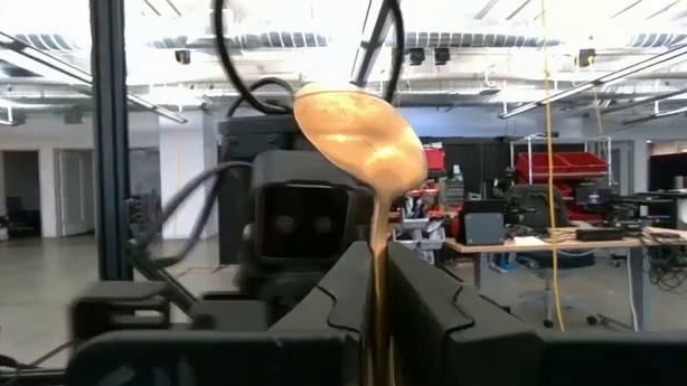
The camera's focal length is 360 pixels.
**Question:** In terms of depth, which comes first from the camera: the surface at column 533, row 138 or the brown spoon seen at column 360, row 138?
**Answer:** the brown spoon seen at column 360, row 138

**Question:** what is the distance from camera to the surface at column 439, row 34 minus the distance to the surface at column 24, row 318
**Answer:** about 0.80 meters

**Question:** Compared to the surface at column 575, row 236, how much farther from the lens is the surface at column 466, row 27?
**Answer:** about 1.43 meters

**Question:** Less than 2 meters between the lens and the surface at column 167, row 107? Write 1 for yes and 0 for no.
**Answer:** 0

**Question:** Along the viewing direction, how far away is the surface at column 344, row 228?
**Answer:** about 0.18 meters

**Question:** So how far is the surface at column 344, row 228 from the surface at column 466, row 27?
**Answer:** about 4.12 meters

